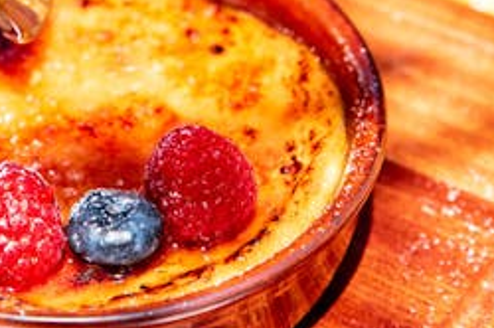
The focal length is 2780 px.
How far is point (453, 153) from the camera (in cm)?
57.7
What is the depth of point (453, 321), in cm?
53.1
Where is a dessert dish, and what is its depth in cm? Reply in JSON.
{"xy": [60, 168], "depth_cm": 54.4}
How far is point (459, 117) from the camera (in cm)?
58.8
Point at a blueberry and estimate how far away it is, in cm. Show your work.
Location: (113, 228)
Endpoints: (68, 226), (161, 230)
Size in the image = √((161 − 68)² + (230 − 226)²) = 93 px
Actual size ≈ 1.7 cm
Depth = focal length × actual size / size in the image = 2780 × 1.7 / 93 = 50.8 cm
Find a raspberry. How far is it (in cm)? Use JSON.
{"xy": [8, 228], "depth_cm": 50.2}
